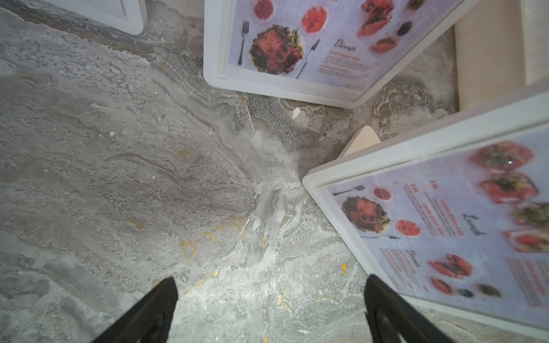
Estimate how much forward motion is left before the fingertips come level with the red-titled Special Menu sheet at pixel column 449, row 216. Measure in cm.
about 3.6 cm

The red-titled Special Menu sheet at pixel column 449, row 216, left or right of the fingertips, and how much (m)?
0.114 m right

